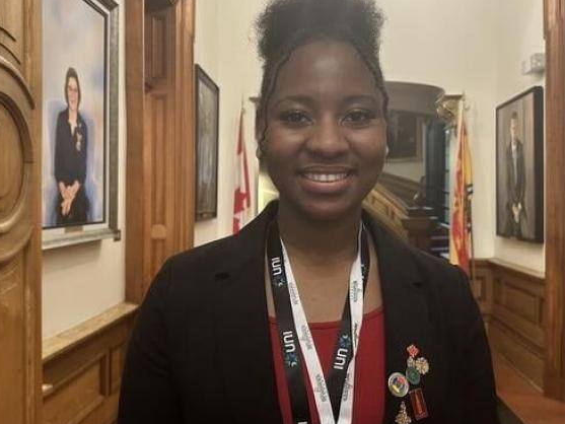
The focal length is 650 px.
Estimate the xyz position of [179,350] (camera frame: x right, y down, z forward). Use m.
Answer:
(-0.17, 0.22, 1.05)

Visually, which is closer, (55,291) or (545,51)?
(55,291)

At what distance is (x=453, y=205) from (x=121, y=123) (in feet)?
12.7

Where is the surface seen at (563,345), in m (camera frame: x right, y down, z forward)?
(2.14, 1.02, 4.96)

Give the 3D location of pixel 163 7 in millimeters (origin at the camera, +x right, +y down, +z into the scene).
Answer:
(-819, -1411, 4518)

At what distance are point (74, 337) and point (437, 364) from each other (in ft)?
6.57

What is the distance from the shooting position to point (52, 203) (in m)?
2.54

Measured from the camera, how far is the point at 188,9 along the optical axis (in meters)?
4.71

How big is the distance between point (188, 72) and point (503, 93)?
3.18 metres

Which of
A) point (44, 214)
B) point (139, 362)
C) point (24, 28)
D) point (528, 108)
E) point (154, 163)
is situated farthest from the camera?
point (528, 108)

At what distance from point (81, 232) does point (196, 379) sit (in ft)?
6.46

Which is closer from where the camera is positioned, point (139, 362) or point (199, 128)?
point (139, 362)

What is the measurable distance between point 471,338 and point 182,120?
3737mm

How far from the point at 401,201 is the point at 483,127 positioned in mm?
2741

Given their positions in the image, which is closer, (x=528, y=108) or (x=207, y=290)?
(x=207, y=290)

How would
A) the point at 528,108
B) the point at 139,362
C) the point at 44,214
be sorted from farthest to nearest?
the point at 528,108 → the point at 44,214 → the point at 139,362

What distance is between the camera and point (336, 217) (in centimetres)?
107

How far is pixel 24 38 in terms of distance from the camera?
71.8 inches

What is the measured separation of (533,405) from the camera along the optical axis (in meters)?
4.87

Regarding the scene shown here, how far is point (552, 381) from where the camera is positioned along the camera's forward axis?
16.5 ft

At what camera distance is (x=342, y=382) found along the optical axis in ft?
3.36

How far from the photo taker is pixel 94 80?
298 centimetres

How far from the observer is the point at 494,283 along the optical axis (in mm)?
6429
